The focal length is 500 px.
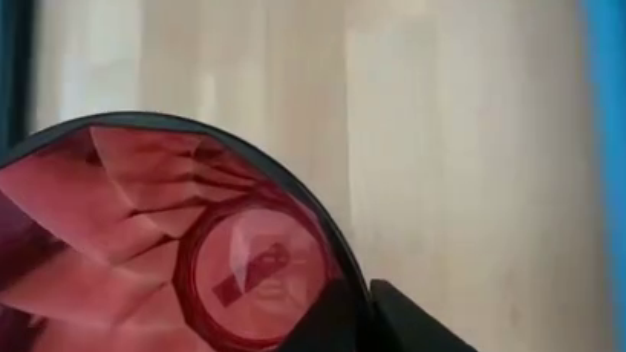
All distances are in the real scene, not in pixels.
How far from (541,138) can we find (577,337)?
3.51 inches

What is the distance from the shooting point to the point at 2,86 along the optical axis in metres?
0.382

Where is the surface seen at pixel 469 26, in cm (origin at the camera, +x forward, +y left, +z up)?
(25.3, -7.8, 7.4)

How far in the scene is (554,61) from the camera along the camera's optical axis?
0.762ft

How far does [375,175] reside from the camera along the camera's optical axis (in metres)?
0.257

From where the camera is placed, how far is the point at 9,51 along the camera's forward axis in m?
0.386

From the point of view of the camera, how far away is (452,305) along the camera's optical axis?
9.04 inches

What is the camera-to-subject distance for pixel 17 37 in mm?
391

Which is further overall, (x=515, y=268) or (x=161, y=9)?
(x=161, y=9)

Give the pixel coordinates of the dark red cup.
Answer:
(123, 273)

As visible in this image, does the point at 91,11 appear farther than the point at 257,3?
Yes

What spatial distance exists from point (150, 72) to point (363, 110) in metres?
0.156

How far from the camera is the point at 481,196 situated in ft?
0.766

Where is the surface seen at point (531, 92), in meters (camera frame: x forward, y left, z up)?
(0.234, -0.102, 0.038)

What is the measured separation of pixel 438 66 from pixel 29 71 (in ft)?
1.028

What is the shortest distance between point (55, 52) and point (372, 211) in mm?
283

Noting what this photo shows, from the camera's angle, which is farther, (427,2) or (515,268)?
(427,2)

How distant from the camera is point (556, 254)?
0.216m
